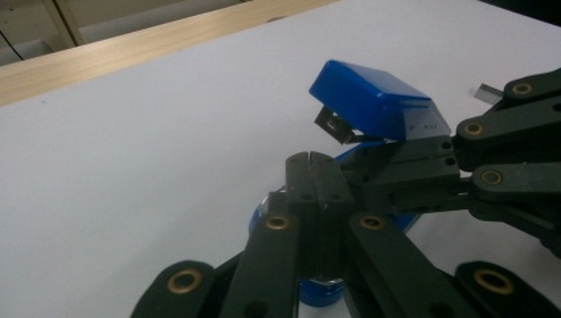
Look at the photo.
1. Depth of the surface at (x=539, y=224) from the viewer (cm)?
About 8.2 centimeters.
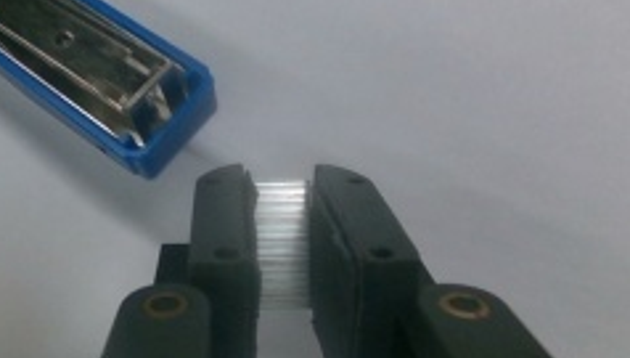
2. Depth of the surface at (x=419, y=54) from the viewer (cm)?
About 15.8 centimeters.
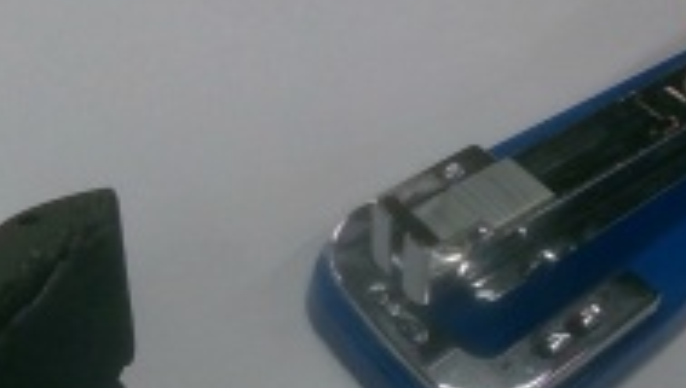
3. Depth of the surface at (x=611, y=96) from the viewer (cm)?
About 17.6 centimeters.
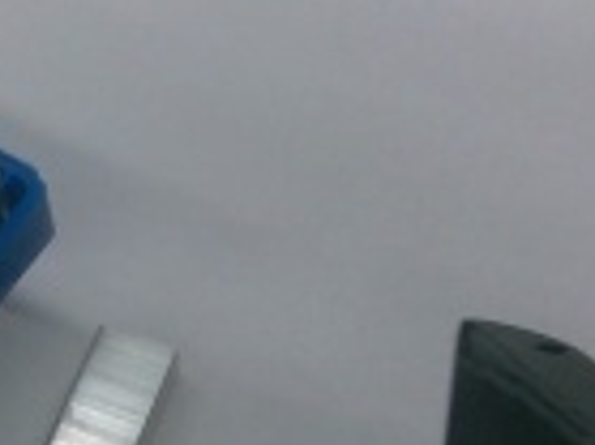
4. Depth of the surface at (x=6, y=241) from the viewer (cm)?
About 11.4 centimeters.
